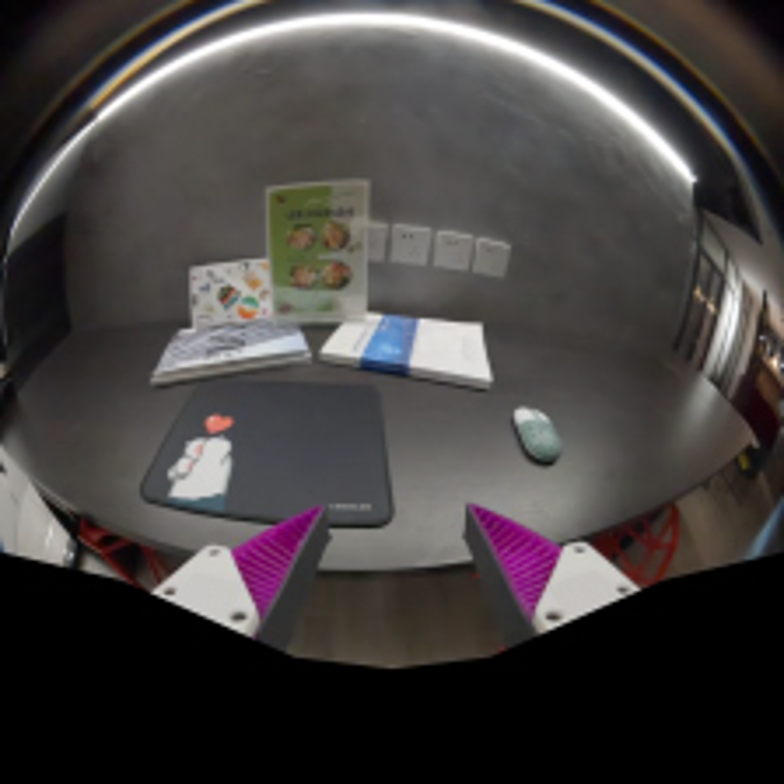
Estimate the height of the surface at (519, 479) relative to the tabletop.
about 0.0 cm
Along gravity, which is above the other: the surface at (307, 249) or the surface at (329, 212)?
the surface at (329, 212)
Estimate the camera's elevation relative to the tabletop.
about 26.2 cm
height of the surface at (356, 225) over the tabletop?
about 23.4 cm
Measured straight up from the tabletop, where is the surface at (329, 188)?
about 31.1 cm
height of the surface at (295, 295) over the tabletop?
about 7.6 cm
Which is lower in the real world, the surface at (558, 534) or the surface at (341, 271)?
the surface at (558, 534)
